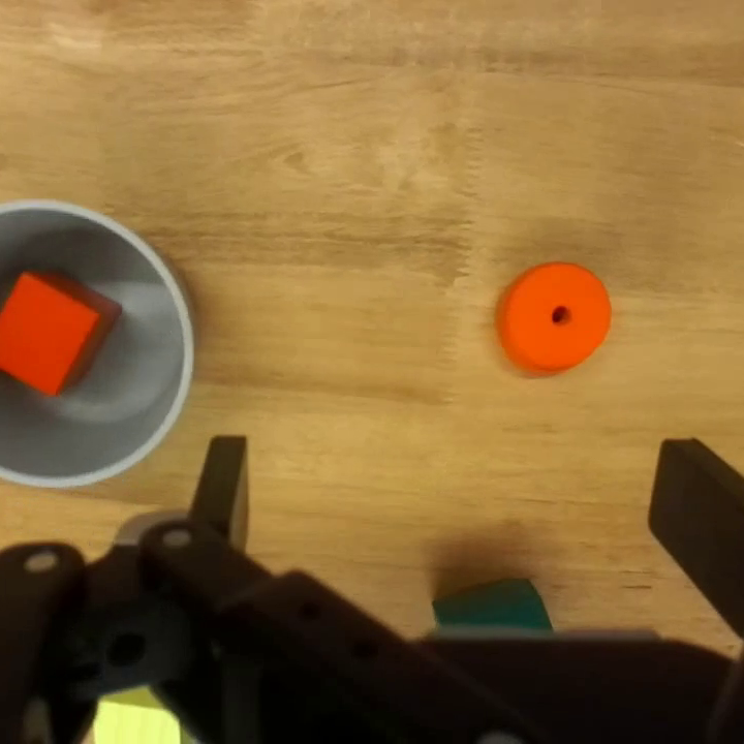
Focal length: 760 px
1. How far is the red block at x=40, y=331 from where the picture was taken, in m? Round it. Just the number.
0.24
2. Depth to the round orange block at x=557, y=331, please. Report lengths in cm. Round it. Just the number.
26
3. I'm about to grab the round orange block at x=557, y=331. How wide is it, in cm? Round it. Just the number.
4
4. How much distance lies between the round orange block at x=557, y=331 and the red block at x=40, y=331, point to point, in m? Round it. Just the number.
0.17
